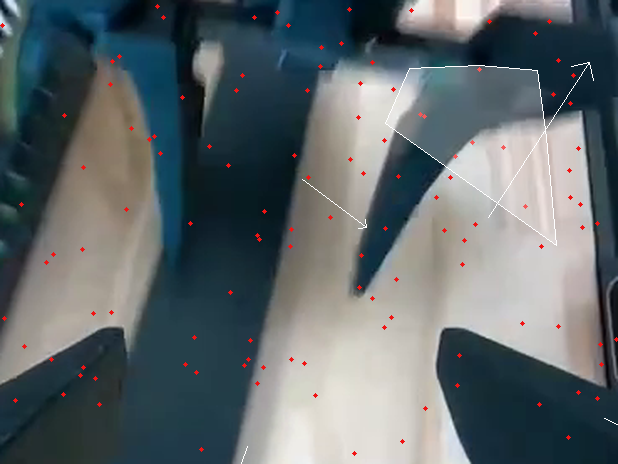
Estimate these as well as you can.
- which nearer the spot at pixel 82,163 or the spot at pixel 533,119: the spot at pixel 533,119
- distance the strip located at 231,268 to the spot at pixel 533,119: 13.2 centimetres
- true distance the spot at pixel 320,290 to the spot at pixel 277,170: 6.5 centimetres
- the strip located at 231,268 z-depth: 24.5 centimetres
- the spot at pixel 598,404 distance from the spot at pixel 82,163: 25.6 centimetres
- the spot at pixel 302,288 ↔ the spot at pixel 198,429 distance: 7.7 centimetres
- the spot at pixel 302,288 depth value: 24.9 centimetres
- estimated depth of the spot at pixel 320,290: 24.9 centimetres
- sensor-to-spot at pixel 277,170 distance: 27.0 centimetres
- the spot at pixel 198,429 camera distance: 21.3 centimetres
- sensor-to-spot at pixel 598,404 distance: 7.7 centimetres
